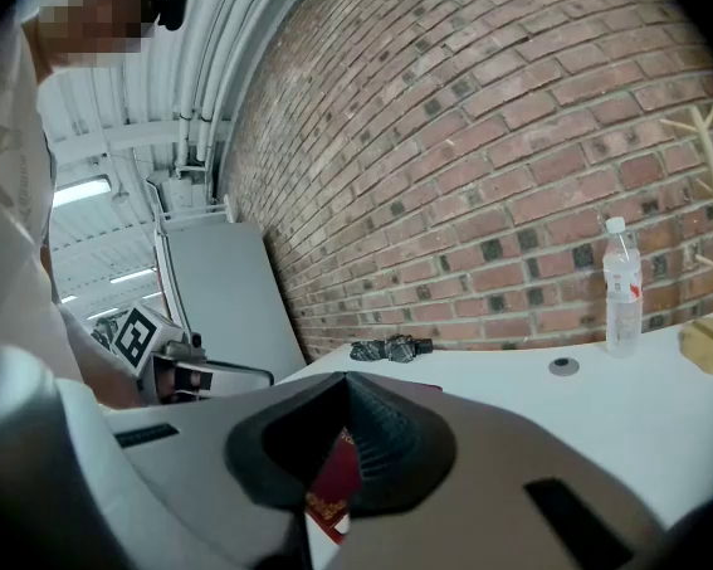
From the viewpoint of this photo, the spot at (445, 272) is 45 cm away.
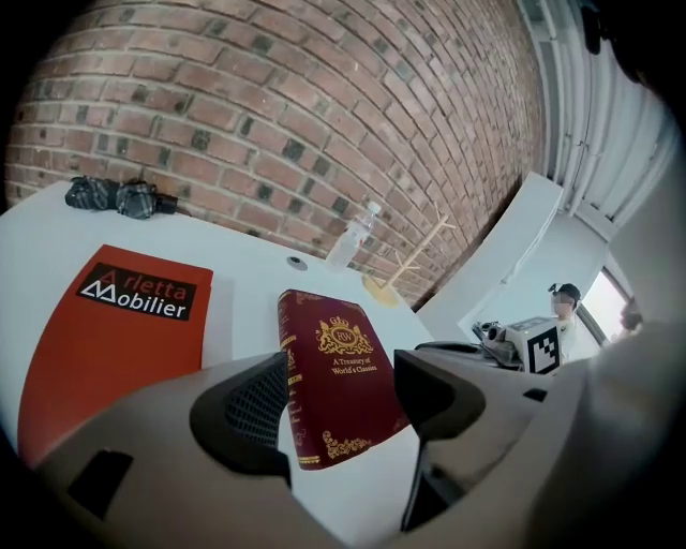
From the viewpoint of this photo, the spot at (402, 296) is 98 cm away.
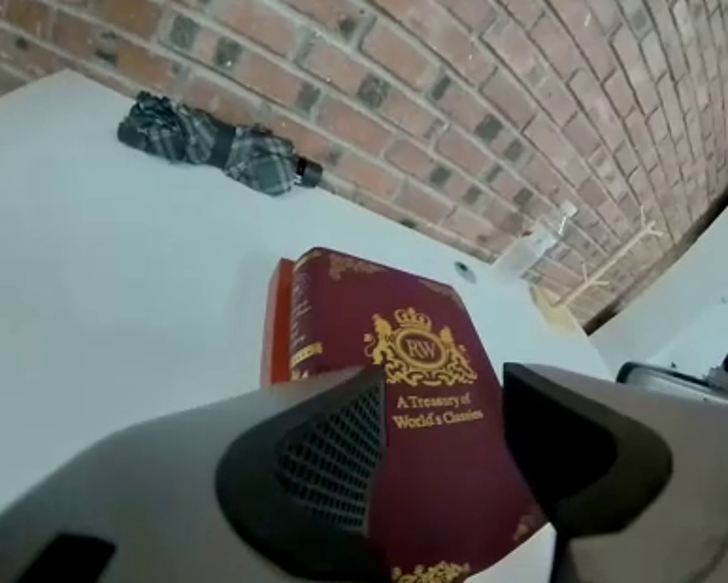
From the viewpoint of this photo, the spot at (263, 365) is 22 cm away.
